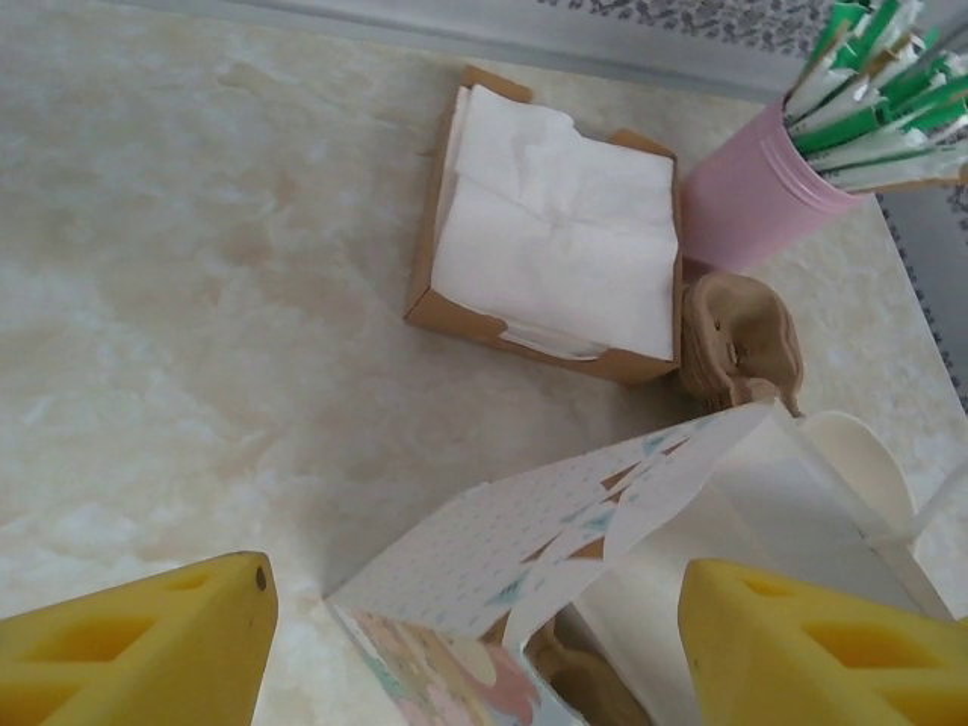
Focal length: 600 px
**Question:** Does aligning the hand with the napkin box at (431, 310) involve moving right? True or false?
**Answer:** False

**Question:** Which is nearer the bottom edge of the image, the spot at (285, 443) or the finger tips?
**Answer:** The finger tips

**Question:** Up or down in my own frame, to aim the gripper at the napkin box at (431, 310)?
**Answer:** Down

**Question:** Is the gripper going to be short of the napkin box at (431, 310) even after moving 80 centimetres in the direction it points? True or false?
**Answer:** False

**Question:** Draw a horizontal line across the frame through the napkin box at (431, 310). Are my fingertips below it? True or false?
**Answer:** True

